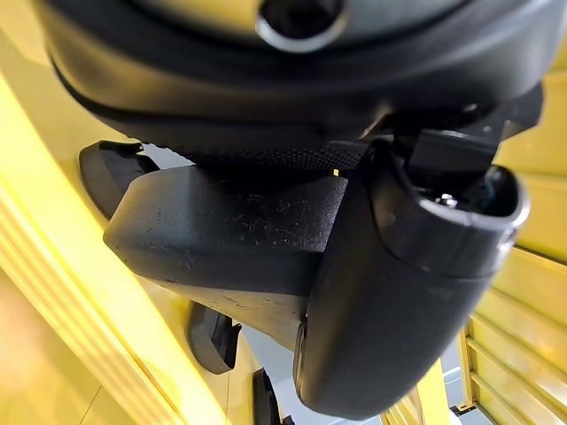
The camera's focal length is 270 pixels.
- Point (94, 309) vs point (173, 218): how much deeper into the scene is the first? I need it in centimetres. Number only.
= 24.7
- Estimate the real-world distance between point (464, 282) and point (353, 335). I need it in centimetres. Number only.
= 3.2
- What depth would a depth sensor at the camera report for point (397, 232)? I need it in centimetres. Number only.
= 6.1
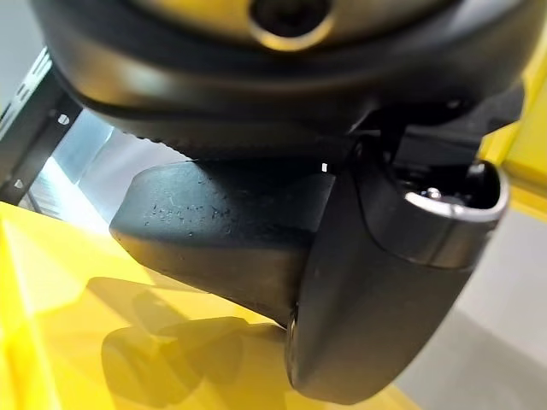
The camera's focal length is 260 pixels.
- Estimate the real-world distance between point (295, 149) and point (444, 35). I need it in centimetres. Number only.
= 4.1
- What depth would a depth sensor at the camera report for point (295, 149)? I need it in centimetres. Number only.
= 7.3
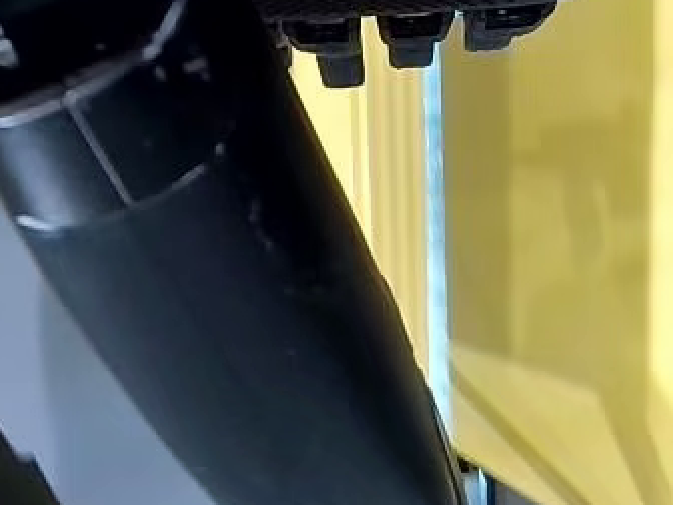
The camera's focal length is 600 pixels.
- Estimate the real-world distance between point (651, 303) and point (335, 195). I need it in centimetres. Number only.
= 67.2
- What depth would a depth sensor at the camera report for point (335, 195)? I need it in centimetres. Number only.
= 8.0
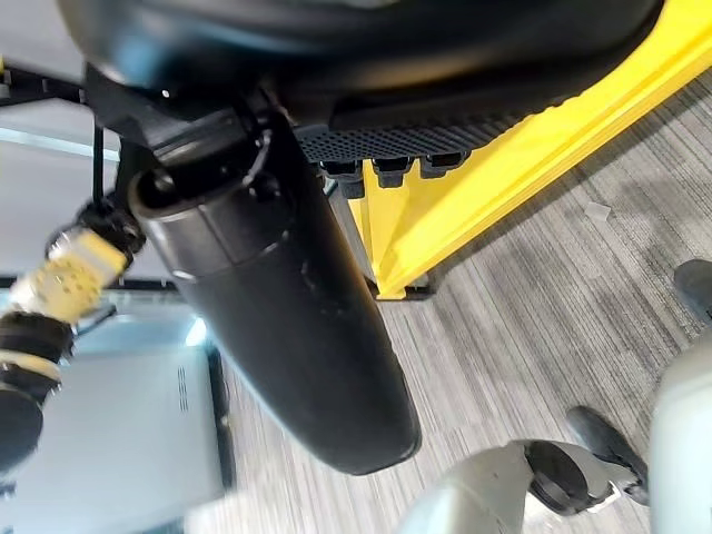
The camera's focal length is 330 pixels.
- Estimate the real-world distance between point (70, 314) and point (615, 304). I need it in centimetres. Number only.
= 85.6
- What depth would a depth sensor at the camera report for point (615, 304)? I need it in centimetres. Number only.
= 65.3
